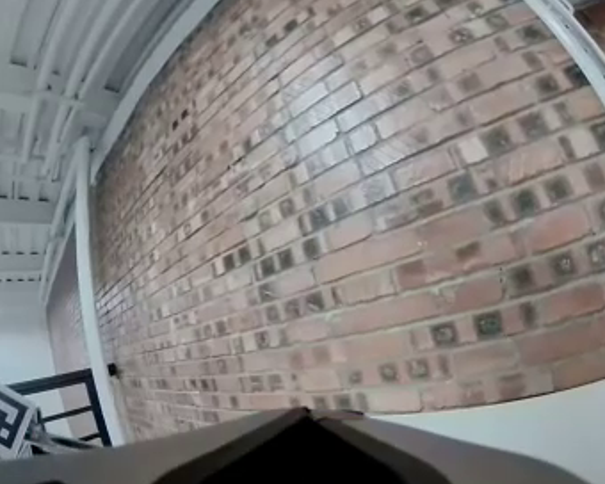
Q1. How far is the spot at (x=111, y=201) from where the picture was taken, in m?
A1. Depth: 1.504 m.

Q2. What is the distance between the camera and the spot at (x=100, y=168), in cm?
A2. Close to 173.7 cm.

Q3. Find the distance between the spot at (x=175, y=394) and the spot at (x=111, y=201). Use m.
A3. They're about 1.245 m apart.

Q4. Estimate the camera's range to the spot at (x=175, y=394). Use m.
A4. It's about 0.959 m away.

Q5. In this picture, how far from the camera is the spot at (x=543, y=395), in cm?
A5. It's 31.7 cm away.

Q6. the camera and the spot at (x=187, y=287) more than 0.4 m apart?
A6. Yep.

